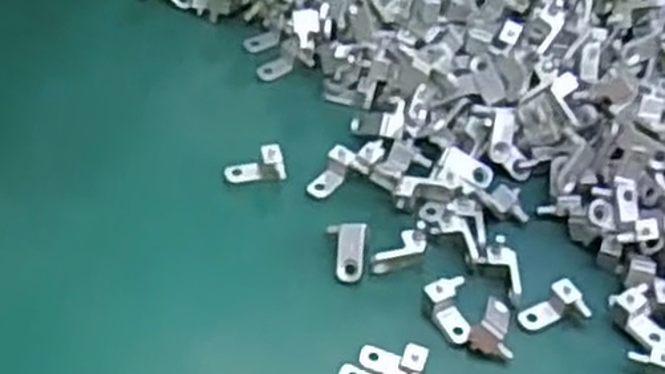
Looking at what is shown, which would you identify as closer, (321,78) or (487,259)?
(487,259)

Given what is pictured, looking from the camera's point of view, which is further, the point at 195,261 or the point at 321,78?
the point at 321,78

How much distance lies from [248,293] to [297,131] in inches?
3.39

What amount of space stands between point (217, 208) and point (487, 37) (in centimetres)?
14.0

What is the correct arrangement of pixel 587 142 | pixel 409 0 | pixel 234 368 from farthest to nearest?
pixel 409 0
pixel 587 142
pixel 234 368

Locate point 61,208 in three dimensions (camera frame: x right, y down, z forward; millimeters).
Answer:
(-107, 9, 381)

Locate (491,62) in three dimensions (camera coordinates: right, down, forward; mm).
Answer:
(68, -53, 413)

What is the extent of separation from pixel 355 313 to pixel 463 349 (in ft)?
0.138

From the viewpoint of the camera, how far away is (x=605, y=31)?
41.7 centimetres

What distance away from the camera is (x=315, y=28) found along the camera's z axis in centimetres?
42.8

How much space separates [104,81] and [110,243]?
94mm

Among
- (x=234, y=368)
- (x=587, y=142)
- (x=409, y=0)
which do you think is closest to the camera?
(x=234, y=368)

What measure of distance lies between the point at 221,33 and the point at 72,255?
14.2cm

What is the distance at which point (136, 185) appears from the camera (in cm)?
39.1

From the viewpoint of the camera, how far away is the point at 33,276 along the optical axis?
0.358 meters

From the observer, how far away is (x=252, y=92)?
432mm

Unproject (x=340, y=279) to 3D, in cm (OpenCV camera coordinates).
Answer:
(0.3, 3.5, 36.4)

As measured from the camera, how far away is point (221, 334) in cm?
34.8

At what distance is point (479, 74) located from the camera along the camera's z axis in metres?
0.413

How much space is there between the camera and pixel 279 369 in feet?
1.109

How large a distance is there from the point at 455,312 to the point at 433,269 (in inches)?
0.88

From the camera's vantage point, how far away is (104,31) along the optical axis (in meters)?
0.458

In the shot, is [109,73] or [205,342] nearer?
[205,342]
